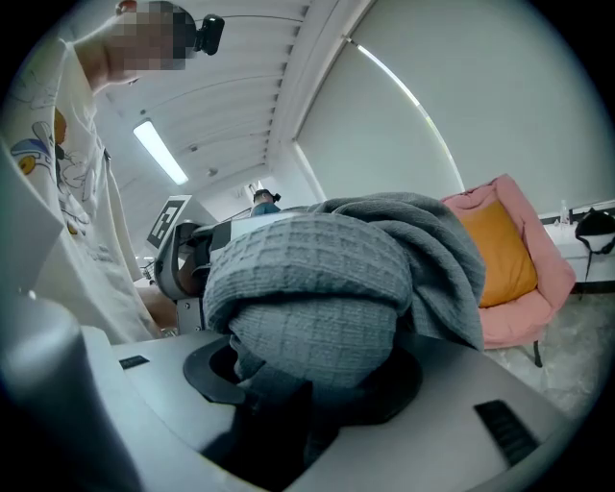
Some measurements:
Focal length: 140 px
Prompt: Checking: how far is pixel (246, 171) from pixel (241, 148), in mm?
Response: 730

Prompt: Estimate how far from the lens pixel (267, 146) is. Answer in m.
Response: 2.538

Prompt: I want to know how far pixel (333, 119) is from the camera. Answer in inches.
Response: 55.4

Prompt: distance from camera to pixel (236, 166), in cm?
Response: 258.0

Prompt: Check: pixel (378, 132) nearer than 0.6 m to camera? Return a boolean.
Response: false

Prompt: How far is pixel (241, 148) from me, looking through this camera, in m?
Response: 2.184

